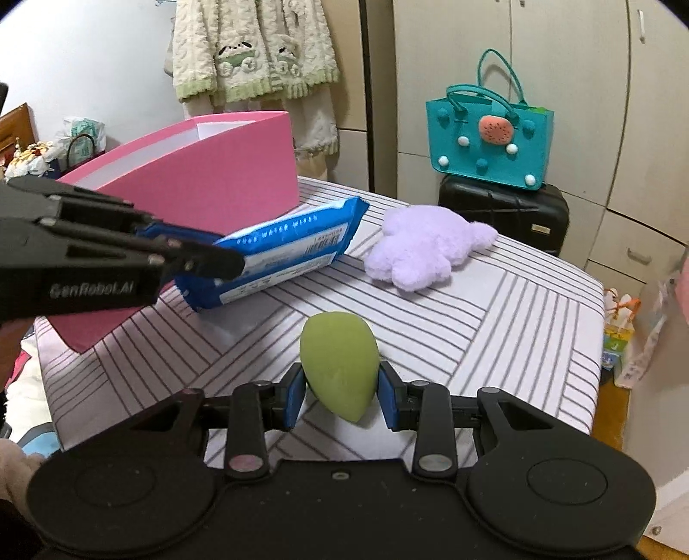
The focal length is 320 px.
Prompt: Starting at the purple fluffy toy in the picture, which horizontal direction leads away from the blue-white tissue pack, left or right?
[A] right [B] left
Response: A

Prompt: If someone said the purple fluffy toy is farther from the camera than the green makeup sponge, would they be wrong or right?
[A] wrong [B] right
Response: B

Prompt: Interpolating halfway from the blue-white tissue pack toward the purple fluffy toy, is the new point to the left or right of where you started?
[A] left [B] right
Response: B

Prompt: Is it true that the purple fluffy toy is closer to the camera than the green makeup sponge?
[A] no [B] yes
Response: A

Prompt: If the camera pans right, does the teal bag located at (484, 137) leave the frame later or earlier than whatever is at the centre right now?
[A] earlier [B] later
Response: B

